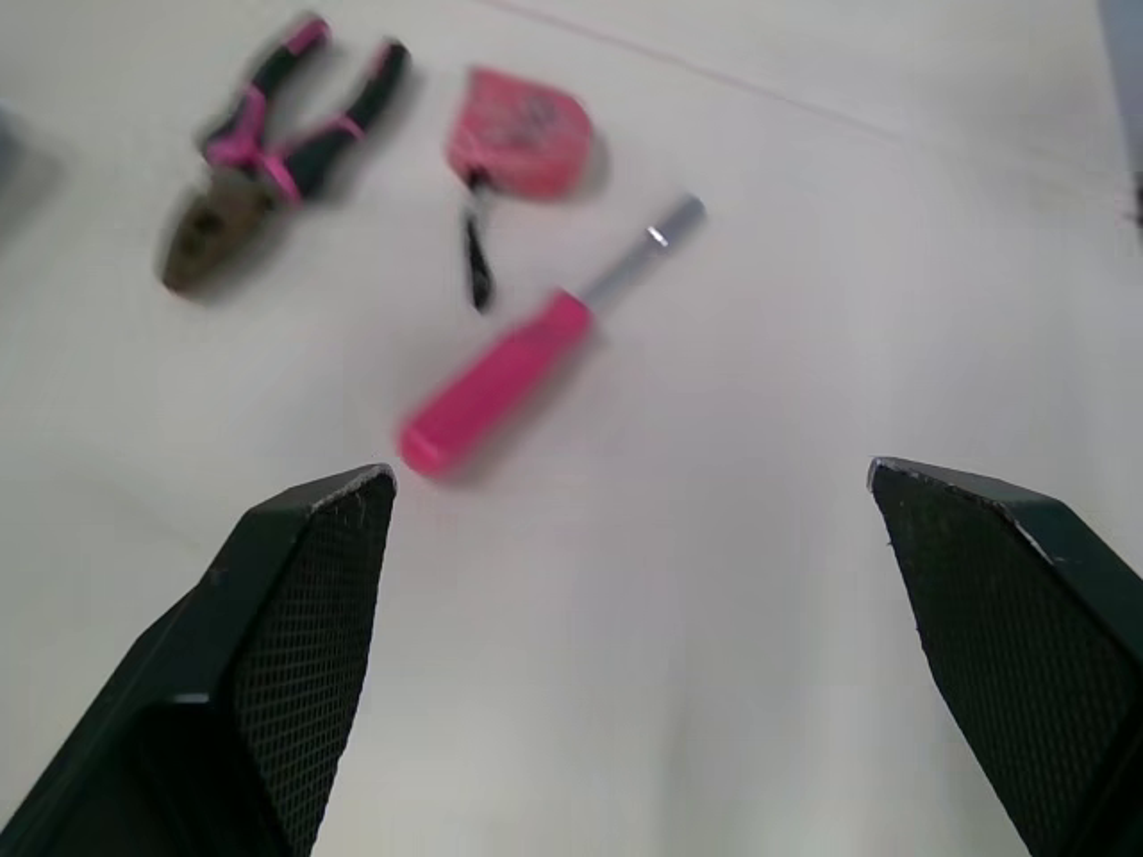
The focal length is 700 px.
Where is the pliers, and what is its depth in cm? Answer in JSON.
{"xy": [256, 179], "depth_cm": 25.8}
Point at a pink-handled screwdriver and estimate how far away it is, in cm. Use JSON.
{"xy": [447, 429], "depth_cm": 22.2}
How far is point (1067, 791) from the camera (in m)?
0.063
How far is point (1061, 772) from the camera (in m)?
0.063
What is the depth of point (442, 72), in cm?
31.6
